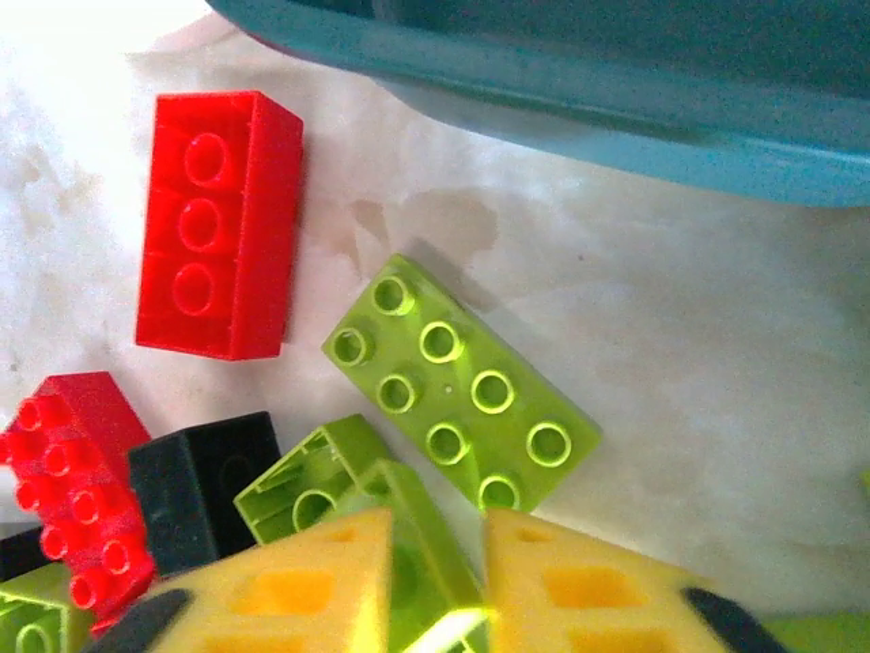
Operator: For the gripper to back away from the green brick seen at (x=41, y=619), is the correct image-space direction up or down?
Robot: Up.
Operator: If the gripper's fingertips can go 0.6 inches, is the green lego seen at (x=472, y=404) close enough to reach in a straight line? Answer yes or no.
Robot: No.
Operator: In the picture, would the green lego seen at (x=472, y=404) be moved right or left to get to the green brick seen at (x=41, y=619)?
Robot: Left.
